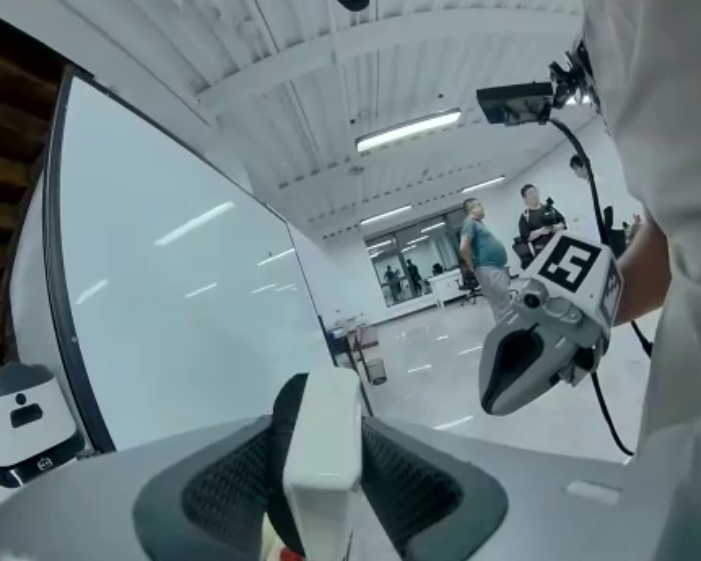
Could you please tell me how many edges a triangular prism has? Nine edges
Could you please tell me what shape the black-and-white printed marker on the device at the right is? Square
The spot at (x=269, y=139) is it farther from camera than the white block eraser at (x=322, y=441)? yep
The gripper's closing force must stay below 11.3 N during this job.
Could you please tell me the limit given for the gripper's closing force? The closing force must stay below 11.3 N.
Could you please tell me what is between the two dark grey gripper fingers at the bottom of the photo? A white and black block is between the two gripper fingers.
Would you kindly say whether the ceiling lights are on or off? The ceiling lights are on.
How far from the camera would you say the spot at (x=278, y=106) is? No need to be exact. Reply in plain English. Maybe 1.9 m.
